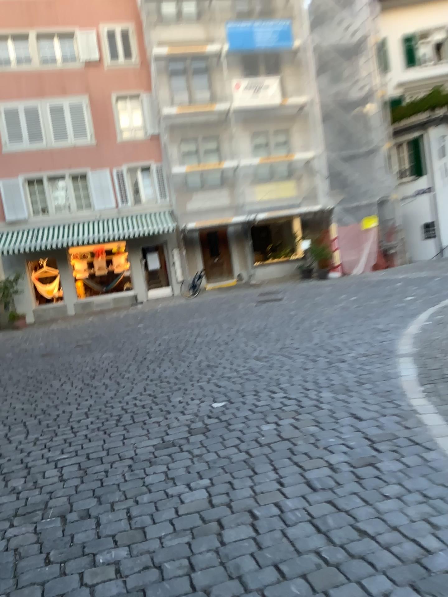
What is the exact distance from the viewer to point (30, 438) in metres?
4.16

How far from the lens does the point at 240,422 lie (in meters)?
3.96

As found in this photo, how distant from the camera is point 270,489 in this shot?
2779 millimetres

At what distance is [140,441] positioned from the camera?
3803 mm

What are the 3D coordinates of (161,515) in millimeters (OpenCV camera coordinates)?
(-332, 1198, 2658)

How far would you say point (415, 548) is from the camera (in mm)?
2115

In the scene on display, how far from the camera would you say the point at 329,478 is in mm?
2832

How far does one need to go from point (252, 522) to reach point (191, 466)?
2.74ft

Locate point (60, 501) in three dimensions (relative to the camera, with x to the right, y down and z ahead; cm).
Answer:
(-97, 125, 296)

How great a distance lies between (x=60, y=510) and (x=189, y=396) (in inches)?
82.1

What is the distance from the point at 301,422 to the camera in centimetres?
378

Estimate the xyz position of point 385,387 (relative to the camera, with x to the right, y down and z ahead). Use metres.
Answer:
(1.43, 0.84, 4.39)

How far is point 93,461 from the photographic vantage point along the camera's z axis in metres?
3.50

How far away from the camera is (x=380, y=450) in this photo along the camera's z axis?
312 centimetres

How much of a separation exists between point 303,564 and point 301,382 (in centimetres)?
278
